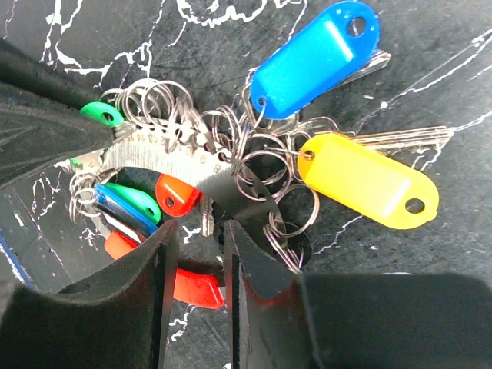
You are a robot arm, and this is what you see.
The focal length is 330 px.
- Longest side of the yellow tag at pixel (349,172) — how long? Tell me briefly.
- close to 48 mm
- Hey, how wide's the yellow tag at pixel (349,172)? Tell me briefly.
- About 21 mm.
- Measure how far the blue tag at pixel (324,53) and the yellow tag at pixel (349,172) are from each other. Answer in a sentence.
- The distance is about 40 mm.
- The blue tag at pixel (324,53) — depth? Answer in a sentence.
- That's 108 mm.
